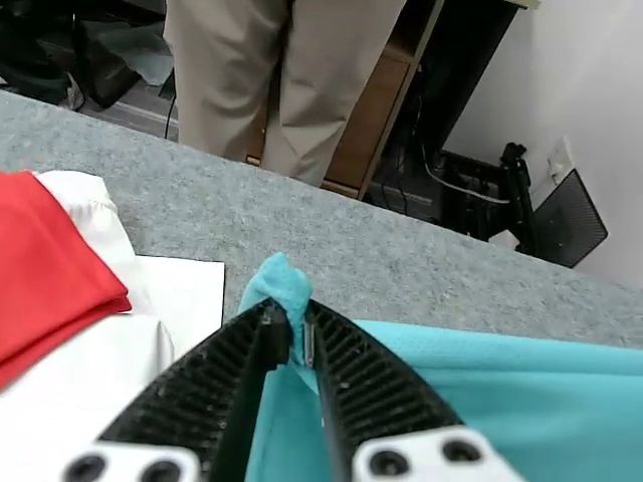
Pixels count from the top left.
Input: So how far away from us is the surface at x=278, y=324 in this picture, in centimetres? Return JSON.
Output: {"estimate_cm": 12.2}
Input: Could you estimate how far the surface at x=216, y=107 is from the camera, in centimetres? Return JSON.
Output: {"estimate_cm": 69.5}
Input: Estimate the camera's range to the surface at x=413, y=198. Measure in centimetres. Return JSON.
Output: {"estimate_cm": 123.2}
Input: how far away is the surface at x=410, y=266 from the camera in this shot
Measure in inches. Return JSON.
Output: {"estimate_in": 15.7}
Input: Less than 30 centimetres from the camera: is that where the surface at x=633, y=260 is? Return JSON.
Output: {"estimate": false}
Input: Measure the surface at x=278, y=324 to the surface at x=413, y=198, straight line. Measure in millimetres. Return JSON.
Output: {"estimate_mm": 1154}
